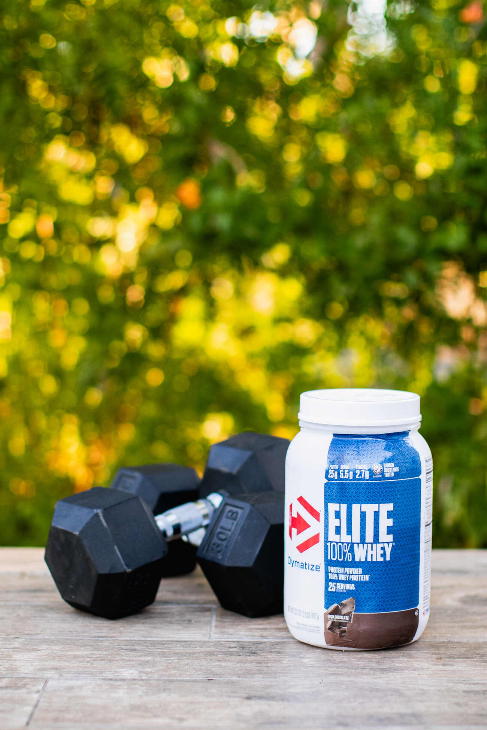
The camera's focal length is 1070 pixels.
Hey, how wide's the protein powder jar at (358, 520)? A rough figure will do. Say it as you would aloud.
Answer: fourteen centimetres
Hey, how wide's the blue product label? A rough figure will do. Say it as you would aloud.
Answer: nine centimetres
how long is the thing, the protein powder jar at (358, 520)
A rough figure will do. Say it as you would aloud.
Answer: twenty-five centimetres
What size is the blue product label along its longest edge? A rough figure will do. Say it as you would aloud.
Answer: twenty centimetres
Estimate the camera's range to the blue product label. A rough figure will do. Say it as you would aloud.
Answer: one hundred four centimetres
